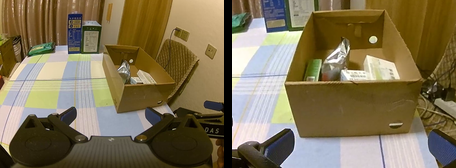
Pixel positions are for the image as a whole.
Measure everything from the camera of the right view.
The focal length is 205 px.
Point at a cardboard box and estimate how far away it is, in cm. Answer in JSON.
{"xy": [354, 106], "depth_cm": 31.9}
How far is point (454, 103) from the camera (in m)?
0.834
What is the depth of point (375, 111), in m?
0.328
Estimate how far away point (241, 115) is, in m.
0.394
